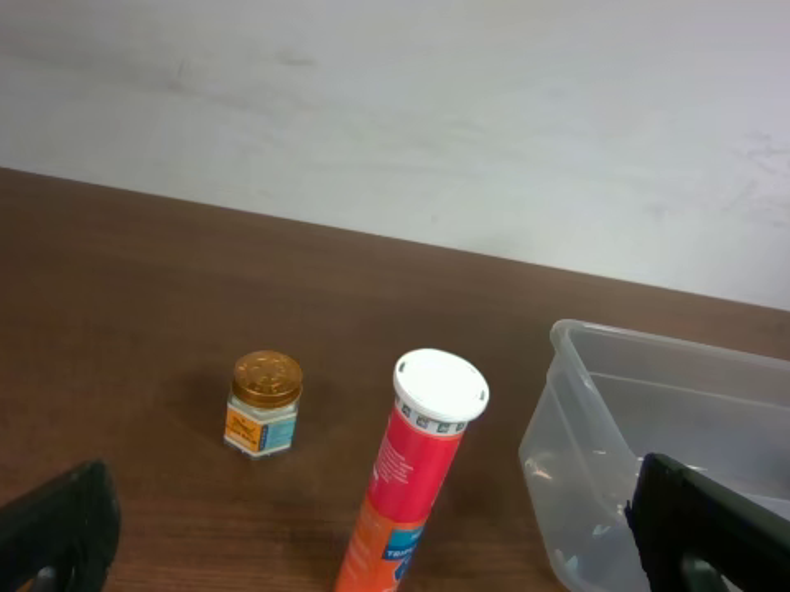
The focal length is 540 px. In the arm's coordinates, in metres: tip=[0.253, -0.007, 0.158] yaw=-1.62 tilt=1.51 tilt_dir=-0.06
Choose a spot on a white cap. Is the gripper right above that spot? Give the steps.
White cap: pixel (438, 383)
Going straight down, the gripper lands: below the image
Error right in the image ≈ 0.029 m
Error up in the image ≈ 0.078 m
Image right, in the arm's axes = (cos(yaw), sin(yaw)) = (cos(-1.62), sin(-1.62)) = (-0.049, -0.999)
Image up, in the arm's axes = (-sin(yaw), cos(yaw)) = (0.999, -0.049)
Move = error right × image right + error up × image up = 0.029 × (-0.049, -0.999) + 0.078 × (0.999, -0.049) = (0.077, -0.033) m
Goal = tip + move = (0.253, -0.007) + (0.077, -0.033) = (0.330, -0.040) m
Distance to move = √(0.077² + (-0.033)²) = 0.084 m
Lined up (within 0.02 m)? 0.084 ≥ 0.02, so no
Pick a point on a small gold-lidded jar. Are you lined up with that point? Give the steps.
Small gold-lidded jar: pixel (267, 372)
Going straight down, the gripper lands: below the image
Error right in the image ≈ -0.037 m
Error up in the image ≈ 0.174 m
Image right, in the arm's axes = (cos(yaw), sin(yaw)) = (cos(-1.62), sin(-1.62)) = (-0.049, -0.999)
Image up, in the arm's axes = (-sin(yaw), cos(yaw)) = (0.999, -0.049)
Move = error right × image right + error up × image up = -0.037 × (-0.049, -0.999) + 0.174 × (0.999, -0.049) = (0.176, 0.028) m
Goal = tip + move = (0.253, -0.007) + (0.176, 0.028) = (0.429, 0.021) m
Distance to move = √(0.176² + 0.028²) = 0.178 m
Lined up (within 0.02 m)? 0.178 ≥ 0.02, so no
